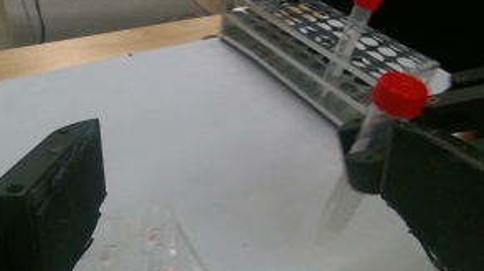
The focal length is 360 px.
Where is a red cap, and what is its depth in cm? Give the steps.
Pixel: (400, 95)
Endpoints: (377, 83), (423, 106)
Size in the image = √((423 - 377)² + (106 - 83)²) = 51 px
Real size ≈ 2.0 cm
Depth = focal length · real size / size in the image = 360 · 2.0 / 51 = 14.1 cm
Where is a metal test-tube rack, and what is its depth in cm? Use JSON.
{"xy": [283, 27], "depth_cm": 40.1}
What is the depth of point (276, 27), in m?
0.448
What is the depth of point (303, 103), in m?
0.414
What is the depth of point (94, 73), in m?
0.413
